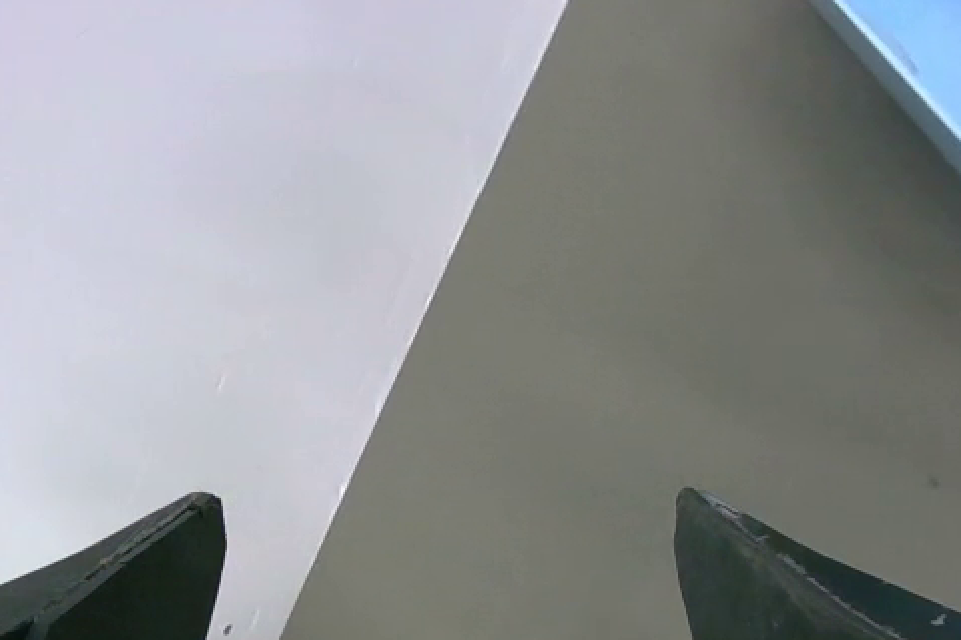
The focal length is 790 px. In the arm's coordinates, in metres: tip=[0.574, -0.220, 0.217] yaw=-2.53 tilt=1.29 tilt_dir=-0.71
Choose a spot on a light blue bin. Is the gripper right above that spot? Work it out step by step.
Light blue bin: at (957, 17)
Spot straight below the gripper: (791, 585)
Gap right in the image ≈ 0.088 m
Gap up in the image ≈ 0.192 m
Image right, in the arm's axes = (cos(yaw), sin(yaw)) = (cos(-2.53), sin(-2.53)) = (-0.819, -0.574)
Image up, in the arm's axes = (-sin(yaw), cos(yaw)) = (0.574, -0.819)
Move = gap right * image right + gap up * image up = 0.088 * (-0.819, -0.574) + 0.192 * (0.574, -0.819) = (0.038, -0.208) m
Goal = tip + move = (0.574, -0.220) + (0.038, -0.208) = (0.612, -0.428) m
Length of the move = sqrt(0.038^2 + (-0.208)^2) = 0.211 m
Lined up (within 0.02 m)? 0.211 >= 0.02, so no
